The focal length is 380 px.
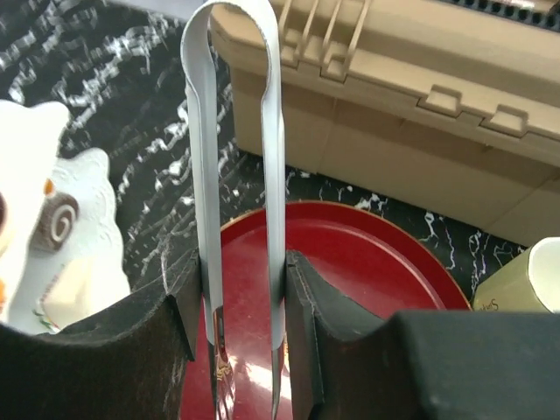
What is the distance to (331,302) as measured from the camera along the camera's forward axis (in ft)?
0.301

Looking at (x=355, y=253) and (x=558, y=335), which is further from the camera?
(x=355, y=253)

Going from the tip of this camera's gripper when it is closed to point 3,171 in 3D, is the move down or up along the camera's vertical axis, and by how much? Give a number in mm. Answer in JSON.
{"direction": "up", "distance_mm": 46}

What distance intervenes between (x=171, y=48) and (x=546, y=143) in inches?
19.03

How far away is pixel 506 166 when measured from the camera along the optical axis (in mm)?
345

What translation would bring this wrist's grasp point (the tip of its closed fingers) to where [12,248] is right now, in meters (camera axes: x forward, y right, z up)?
(0.088, -0.159, -0.006)

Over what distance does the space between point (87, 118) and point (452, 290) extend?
1.546 ft

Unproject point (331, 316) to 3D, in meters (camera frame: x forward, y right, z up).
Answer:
(0.081, 0.011, -0.023)

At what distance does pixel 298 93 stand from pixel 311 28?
0.072 meters

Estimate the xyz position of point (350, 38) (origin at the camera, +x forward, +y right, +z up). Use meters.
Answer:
(0.285, 0.052, 0.128)

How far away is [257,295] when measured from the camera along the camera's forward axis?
38.1 centimetres

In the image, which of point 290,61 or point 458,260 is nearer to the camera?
point 290,61

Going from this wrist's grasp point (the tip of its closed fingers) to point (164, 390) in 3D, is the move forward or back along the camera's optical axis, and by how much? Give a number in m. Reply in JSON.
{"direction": "back", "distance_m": 0.064}

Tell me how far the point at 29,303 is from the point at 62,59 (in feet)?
1.165

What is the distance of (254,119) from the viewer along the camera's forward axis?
1.323 feet

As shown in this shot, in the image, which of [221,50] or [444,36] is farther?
[221,50]

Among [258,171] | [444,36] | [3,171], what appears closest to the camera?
[3,171]

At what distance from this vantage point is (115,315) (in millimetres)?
80

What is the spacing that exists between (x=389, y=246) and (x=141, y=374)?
379 mm

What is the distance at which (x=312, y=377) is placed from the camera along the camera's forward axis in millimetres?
73

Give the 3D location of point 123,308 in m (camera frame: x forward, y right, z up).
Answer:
(0.086, -0.036, -0.023)

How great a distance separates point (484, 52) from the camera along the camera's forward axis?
0.274 meters

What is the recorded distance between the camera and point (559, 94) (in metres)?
0.276

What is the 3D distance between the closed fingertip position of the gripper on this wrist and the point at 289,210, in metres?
0.267

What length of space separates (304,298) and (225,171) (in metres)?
0.374

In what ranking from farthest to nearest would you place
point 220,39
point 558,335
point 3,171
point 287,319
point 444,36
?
point 220,39, point 444,36, point 3,171, point 287,319, point 558,335

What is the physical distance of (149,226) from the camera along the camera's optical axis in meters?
0.408
